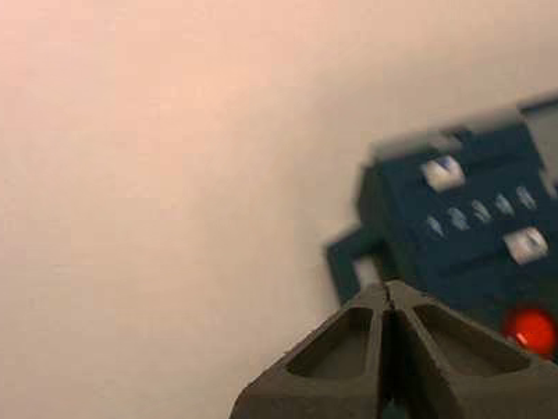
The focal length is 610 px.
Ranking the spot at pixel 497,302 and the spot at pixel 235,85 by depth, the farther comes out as the spot at pixel 235,85.
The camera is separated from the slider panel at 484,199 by 14.1 in.
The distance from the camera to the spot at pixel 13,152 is 18.9 in.
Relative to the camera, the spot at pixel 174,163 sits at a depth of 18.5 in.
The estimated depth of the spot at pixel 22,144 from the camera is 19.0 in.
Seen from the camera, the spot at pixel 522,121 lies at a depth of 14.7 in.
